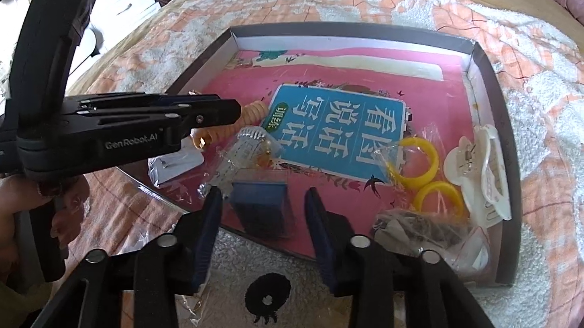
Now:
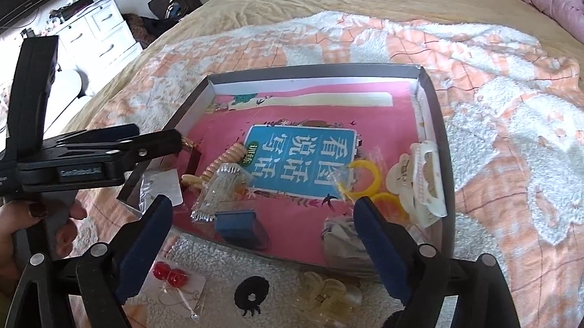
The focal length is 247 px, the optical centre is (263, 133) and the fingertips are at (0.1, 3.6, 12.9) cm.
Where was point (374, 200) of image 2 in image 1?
[428, 191]
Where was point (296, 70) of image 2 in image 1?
[334, 27]
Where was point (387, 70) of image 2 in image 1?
[437, 39]
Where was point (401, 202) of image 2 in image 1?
[463, 196]
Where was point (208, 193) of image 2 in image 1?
[223, 162]
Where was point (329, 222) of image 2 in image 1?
[382, 215]
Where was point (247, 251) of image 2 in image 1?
[264, 241]
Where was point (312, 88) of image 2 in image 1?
[352, 49]
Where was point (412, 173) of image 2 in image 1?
[482, 162]
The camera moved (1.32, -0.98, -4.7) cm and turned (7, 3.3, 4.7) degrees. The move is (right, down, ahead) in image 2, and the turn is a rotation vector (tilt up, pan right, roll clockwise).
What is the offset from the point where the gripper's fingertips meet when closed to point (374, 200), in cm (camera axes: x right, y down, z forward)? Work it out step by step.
Match in image 1: (428, 191)
Lens distortion: too large to triangulate
Depth ≈ 16.8 cm
Right of the camera ≈ 8.4 cm
Down from the camera ≈ 5.0 cm
From the fingertips = (right, down, depth) - fingertips = (8.4, 5.0, 16.8) - (0.1, 3.6, 12.9) = (8.3, 1.4, 3.9) cm
Between the fingers? no
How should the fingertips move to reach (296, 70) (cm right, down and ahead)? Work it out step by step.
Match in image 1: (334, 27)
Lens distortion: too large to triangulate
Depth ≈ 30.7 cm
Right of the camera ≈ 4.3 cm
Down from the camera ≈ -8.1 cm
From the fingertips = (right, down, depth) - fingertips = (4.3, -8.1, 30.7) - (0.1, 3.6, 12.9) = (4.2, -11.7, 17.8) cm
Between the fingers? no
